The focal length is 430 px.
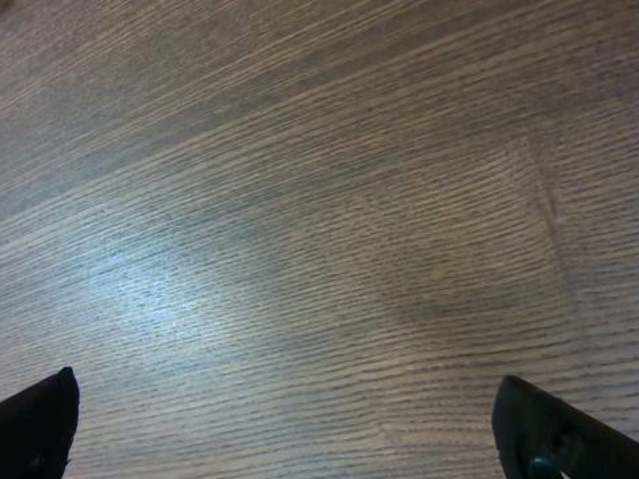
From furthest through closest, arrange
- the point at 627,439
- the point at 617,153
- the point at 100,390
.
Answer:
the point at 100,390, the point at 617,153, the point at 627,439

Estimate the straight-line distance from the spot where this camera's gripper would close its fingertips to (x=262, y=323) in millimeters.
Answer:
88

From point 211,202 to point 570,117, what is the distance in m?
0.140

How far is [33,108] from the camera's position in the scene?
21.3cm

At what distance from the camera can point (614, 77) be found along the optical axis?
0.151 meters

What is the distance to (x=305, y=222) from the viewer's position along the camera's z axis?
177mm

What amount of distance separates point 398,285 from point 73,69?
0.619 feet

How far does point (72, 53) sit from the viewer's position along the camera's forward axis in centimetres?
20.7

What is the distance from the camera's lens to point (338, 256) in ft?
0.569

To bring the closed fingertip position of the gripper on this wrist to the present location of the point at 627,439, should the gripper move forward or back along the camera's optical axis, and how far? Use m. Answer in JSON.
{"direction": "back", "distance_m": 0.025}

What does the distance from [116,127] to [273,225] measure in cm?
9.4

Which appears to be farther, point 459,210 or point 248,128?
point 248,128

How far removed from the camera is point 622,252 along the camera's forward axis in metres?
0.150

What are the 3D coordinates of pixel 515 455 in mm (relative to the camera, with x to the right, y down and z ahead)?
(39, 43, 89)

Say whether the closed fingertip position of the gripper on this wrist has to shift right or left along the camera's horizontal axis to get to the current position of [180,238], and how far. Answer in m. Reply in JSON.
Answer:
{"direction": "left", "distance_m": 0.055}

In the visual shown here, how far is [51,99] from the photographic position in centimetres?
21.0

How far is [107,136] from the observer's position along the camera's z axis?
20.2 cm

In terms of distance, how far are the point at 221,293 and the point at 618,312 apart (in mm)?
146

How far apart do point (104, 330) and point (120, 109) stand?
107 millimetres

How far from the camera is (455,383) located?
16.3 centimetres

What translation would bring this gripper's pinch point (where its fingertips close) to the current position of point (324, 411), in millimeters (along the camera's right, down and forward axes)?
(9, 35, 80)

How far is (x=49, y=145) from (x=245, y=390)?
0.517 ft

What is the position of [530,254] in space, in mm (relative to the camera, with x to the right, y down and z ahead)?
(74, 5, 157)

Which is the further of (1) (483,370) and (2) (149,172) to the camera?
(2) (149,172)

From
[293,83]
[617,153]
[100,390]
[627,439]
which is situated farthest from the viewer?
[100,390]

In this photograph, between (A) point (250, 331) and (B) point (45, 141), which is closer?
(A) point (250, 331)

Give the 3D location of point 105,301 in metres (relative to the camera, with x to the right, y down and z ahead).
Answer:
(-0.104, 0.030, 0.201)
